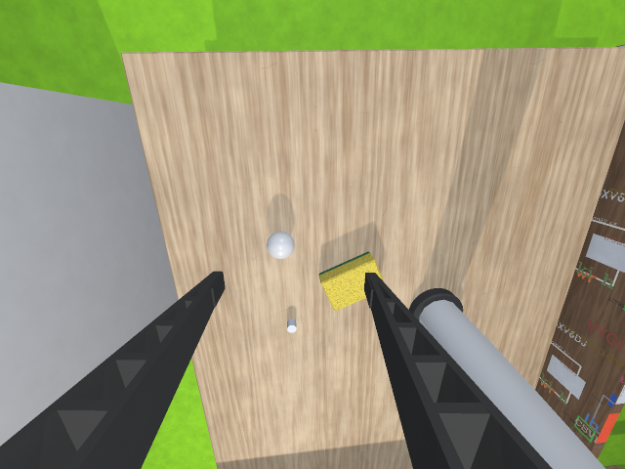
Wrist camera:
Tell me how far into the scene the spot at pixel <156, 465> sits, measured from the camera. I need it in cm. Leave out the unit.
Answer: 170.8
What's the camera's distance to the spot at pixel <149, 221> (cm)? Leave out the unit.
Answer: 106.5
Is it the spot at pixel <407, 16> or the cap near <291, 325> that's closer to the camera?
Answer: cap near <291, 325>
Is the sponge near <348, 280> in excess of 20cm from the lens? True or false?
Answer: true
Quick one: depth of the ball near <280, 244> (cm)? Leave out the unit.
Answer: 38.6
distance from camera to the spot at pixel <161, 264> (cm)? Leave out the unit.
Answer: 113.8
